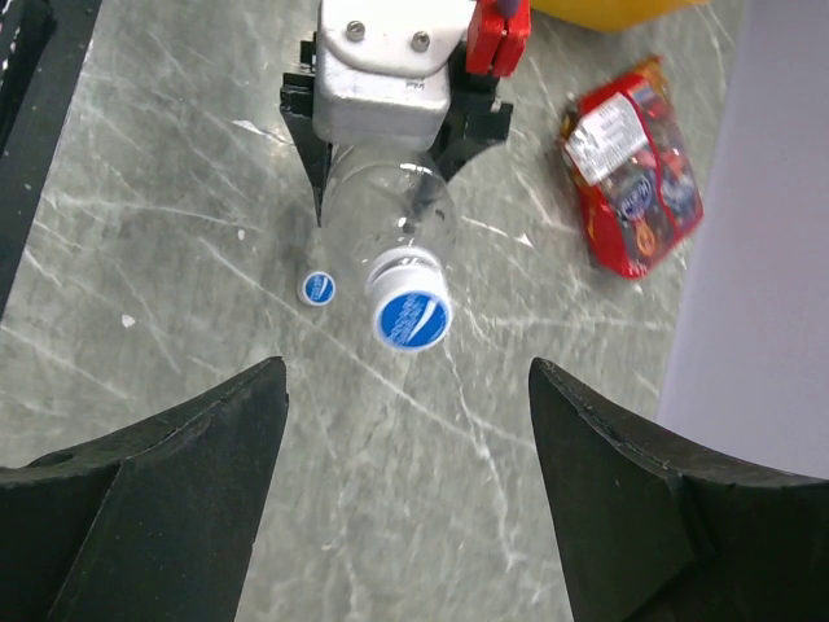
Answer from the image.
Input: With respect to the gripper, is the cap at x=317, y=288 located on the left or on the right?
Output: Left.
Input: Along the approach direction, how far is the bottle at x=390, y=226 past the fingertips? Roughly is fine.
Output: About 7cm.
Input: In the approach direction, what's the distance between the fingertips and the cap at x=317, y=288? Roughly is fine.
Output: About 21cm.
